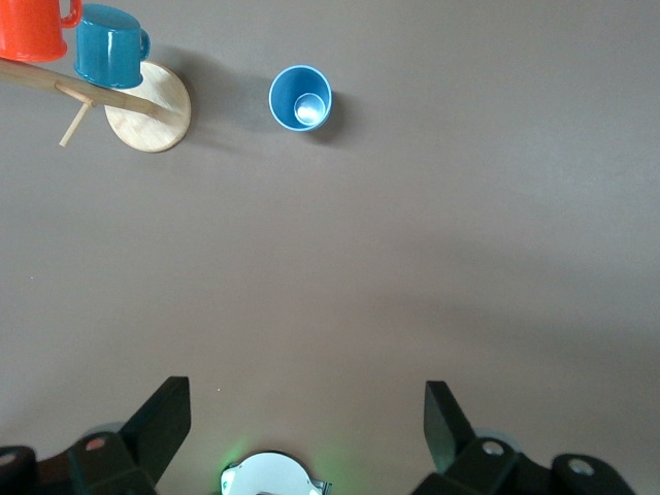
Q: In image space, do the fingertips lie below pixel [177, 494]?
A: no
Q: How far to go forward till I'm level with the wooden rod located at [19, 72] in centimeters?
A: 21.5
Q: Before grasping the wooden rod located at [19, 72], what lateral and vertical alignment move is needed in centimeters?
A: left by 27.5; up by 20.7
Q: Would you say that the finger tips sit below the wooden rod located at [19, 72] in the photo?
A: yes
